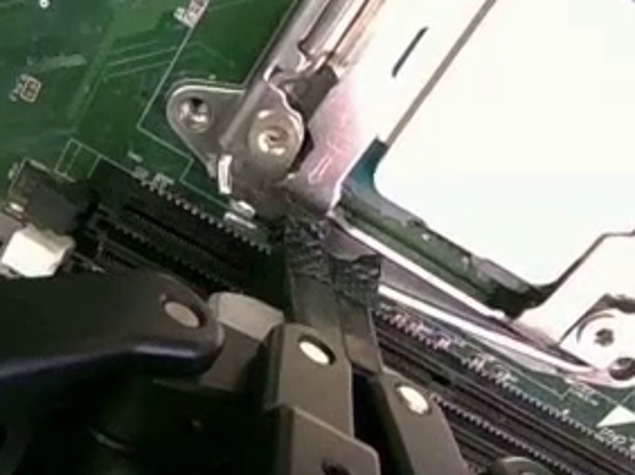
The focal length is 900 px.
range point column 566, row 413 to point column 428, row 228 (centimeters): 5.3
real distance point column 318, row 158 to point column 512, row 113 (centimeters): 3.0
point column 203, row 10 ↔ point column 618, row 176 distance (centimeters): 7.0
point column 618, row 176 distance from lens (centimeters): 14.8
point column 318, row 158 z-depth (centimeters): 14.6
